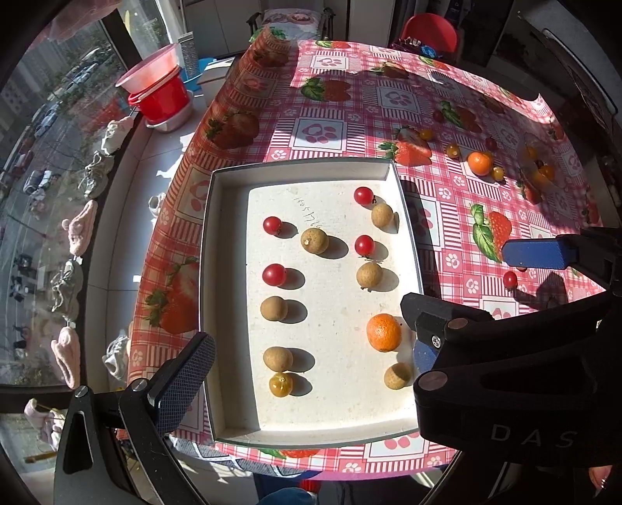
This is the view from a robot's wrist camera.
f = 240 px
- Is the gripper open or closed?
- It is open.
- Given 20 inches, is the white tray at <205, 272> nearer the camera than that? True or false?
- True
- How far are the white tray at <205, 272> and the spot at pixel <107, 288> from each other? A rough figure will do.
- 43 inches
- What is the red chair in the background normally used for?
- It is normally used for sitting on.
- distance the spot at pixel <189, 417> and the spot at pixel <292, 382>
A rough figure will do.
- 5 inches
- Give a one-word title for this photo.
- Sorting
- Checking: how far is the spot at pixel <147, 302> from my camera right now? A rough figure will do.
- 8 inches
